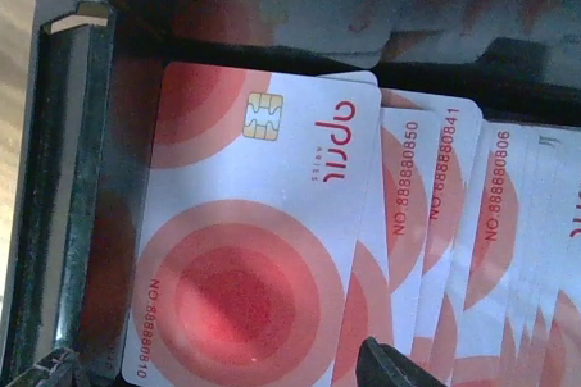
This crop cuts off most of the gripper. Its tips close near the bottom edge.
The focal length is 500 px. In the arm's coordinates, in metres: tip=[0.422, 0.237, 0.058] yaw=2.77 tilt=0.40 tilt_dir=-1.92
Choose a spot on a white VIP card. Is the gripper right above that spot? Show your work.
White VIP card: at (245, 267)
Going straight down, the gripper lands at: (223, 329)
Gap right in the picture ≈ 0.005 m
Gap up in the picture ≈ 0.016 m
Picture right, in the arm's axes = (cos(yaw), sin(yaw)) = (cos(2.77), sin(2.77)) = (-0.932, 0.363)
Picture up, in the arm's axes = (-sin(yaw), cos(yaw)) = (-0.363, -0.932)
Move = gap right · picture right + gap up · picture up = 0.005 · (-0.932, 0.363) + 0.016 · (-0.363, -0.932) = (-0.010, -0.013) m
Goal = tip + move = (0.422, 0.237) + (-0.010, -0.013) = (0.412, 0.224) m
Distance to move = √((-0.010)² + (-0.013)²) = 0.016 m
Lined up (within 0.02 m)? 0.016 < 0.02, so yes
